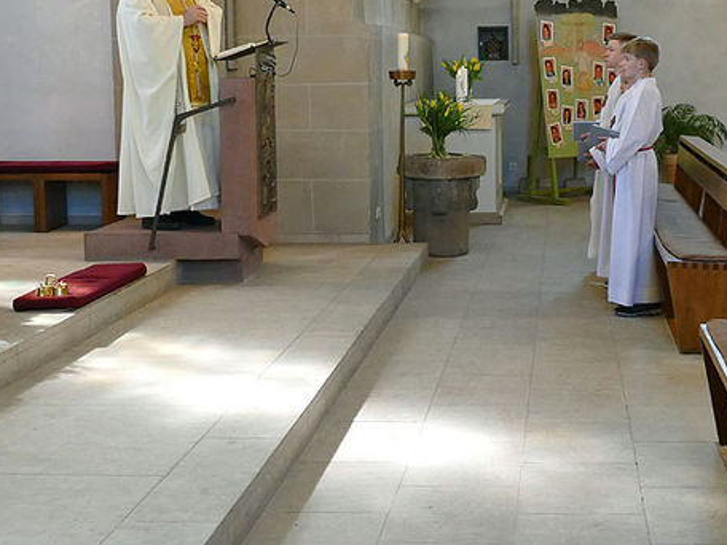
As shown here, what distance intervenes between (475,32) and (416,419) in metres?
9.73

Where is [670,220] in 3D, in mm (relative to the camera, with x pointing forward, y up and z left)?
(8104, 298, -1771)

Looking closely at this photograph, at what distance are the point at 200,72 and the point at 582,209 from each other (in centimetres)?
618

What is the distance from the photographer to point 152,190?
307 inches

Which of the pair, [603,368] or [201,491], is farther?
[603,368]

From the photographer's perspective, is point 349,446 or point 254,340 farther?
point 254,340

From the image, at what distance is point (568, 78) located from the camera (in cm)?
1420

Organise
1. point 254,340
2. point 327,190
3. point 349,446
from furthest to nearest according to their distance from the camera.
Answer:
point 327,190, point 254,340, point 349,446

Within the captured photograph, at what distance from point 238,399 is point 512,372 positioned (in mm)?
1613

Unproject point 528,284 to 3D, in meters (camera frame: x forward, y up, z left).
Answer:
(8.79, -0.07, -1.02)

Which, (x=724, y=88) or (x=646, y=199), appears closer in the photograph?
(x=646, y=199)

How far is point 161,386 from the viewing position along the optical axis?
216 inches

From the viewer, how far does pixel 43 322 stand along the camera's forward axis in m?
6.11

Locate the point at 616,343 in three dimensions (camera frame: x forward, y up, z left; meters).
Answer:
(7.04, -0.36, -1.26)

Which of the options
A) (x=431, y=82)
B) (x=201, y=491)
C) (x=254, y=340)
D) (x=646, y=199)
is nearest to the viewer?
(x=201, y=491)

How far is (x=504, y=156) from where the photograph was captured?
14921 mm

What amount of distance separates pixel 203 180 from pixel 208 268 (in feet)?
1.57

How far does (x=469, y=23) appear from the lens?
14834 mm

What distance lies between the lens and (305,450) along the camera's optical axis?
17.1 ft

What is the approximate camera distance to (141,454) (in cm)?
457

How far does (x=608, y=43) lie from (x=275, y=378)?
3.75 meters

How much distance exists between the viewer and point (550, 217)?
1254 cm

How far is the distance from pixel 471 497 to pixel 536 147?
10.2 m
